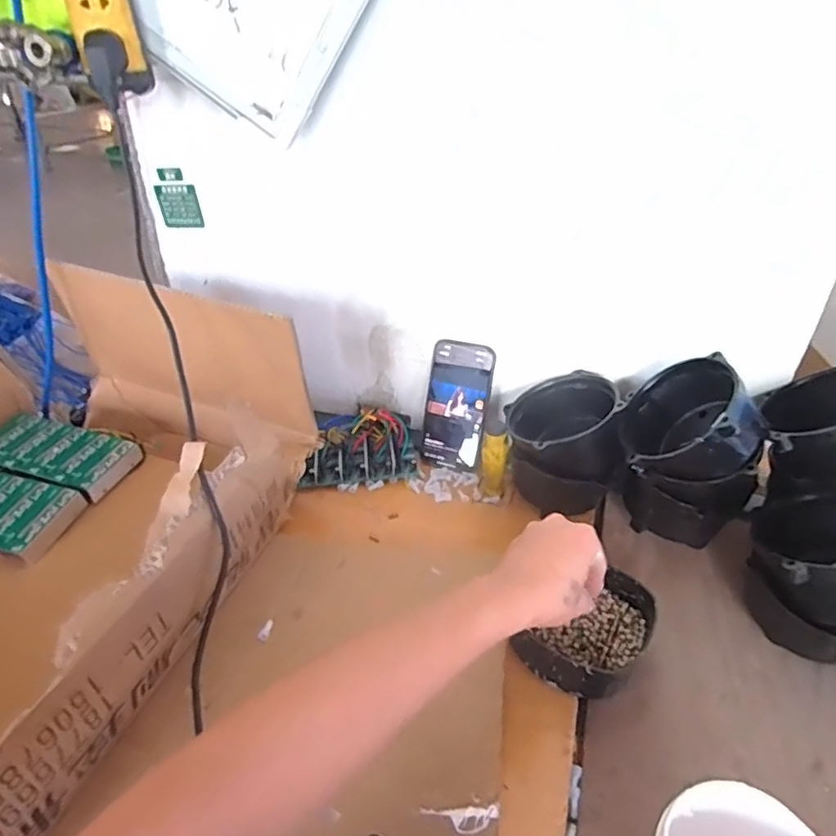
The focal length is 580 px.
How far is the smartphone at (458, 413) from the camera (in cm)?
74.2
